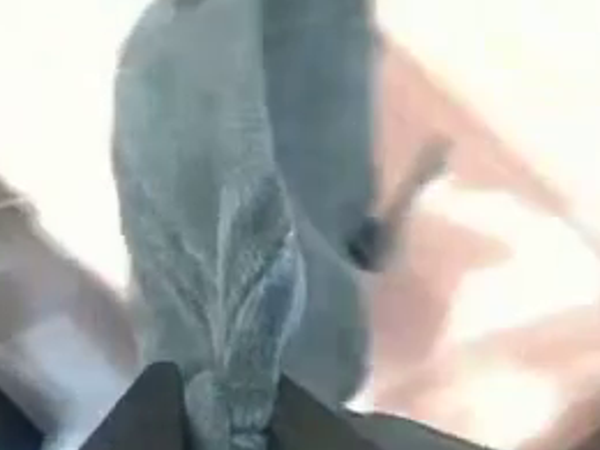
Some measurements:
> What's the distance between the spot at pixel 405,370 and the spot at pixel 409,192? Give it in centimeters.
7 cm
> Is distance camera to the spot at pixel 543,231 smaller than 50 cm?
yes
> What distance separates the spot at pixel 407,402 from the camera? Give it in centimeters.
31 cm
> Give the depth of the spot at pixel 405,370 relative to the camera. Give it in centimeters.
31 cm
